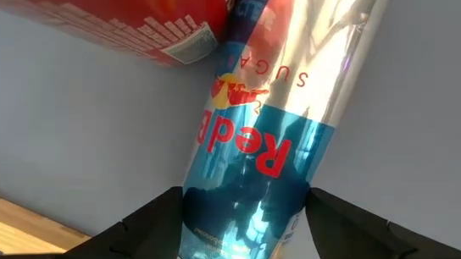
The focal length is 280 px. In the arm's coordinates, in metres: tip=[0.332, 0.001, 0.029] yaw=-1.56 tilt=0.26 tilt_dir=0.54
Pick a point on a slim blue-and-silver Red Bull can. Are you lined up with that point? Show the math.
Slim blue-and-silver Red Bull can: at (256, 158)
Where the gripper would land: (245, 200)
Offset right in the image ≈ 0.004 m
Offset up in the image ≈ 0.019 m
Image right, in the arm's axes = (cos(yaw), sin(yaw)) = (cos(-1.56), sin(-1.56)) = (0.011, -1.000)
Image up, in the arm's axes = (-sin(yaw), cos(yaw)) = (1.000, 0.011)
Move = offset right × image right + offset up × image up = 0.004 × (0.011, -1.000) + 0.019 × (1.000, 0.011) = (0.019, -0.004) m
Target = tip + move = (0.332, 0.001) + (0.019, -0.004) = (0.351, -0.003) m
Length of the move = √(0.019² + (-0.004)²) = 0.019 m
Lined up (within 0.02 m)? 0.019 < 0.02, so yes
